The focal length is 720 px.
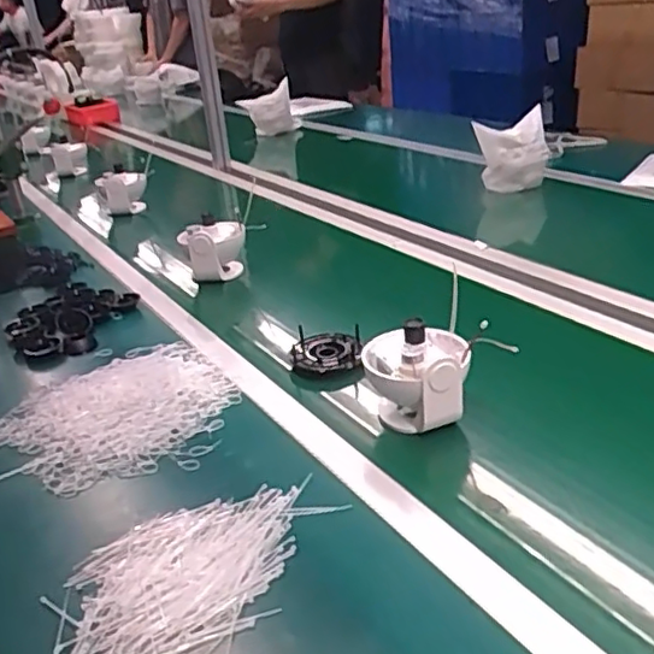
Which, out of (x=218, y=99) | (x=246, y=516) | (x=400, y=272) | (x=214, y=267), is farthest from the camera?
(x=218, y=99)

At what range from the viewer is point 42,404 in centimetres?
87.3

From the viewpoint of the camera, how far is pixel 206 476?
2.457ft

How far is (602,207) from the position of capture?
1.569m

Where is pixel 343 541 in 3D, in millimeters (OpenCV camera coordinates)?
(15, 194, 654)

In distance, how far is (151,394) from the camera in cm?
86.7

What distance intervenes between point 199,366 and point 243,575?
1.204 feet

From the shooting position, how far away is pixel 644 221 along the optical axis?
5.164ft

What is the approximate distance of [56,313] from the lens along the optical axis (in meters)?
1.117

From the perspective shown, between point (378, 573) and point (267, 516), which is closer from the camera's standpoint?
point (378, 573)

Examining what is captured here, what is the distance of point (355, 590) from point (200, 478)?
0.223 m

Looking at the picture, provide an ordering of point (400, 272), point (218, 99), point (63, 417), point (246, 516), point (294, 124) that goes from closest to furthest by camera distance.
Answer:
point (246, 516), point (63, 417), point (400, 272), point (294, 124), point (218, 99)

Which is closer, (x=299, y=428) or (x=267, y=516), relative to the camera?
(x=267, y=516)

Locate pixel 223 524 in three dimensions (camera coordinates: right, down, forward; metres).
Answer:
(-0.097, 0.185, 0.672)

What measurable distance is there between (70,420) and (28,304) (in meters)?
0.422

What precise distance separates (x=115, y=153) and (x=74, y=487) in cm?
222.1

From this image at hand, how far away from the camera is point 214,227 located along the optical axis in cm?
121.7

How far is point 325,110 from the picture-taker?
2567 millimetres

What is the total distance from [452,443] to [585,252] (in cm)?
100.7

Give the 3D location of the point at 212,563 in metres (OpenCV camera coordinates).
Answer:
(-0.100, 0.207, 0.630)

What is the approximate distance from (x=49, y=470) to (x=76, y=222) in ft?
3.504

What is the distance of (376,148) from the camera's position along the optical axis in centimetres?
234.1
